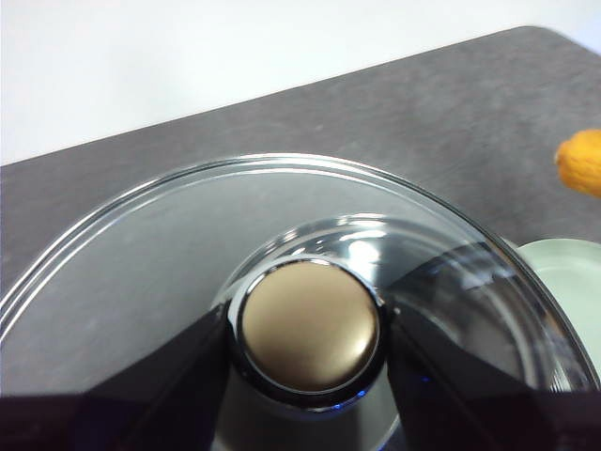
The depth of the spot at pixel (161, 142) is 0.695 meters.
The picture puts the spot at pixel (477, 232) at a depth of 0.182 meters.
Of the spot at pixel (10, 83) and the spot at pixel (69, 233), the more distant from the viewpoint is the spot at pixel (10, 83).
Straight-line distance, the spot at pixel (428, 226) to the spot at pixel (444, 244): 0.010 meters.
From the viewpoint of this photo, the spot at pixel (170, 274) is 0.181 meters away.
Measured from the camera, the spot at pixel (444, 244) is 0.181 meters away.
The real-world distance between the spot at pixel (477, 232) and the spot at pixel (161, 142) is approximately 0.614 meters.
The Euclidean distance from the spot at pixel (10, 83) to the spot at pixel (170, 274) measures 0.572 meters.
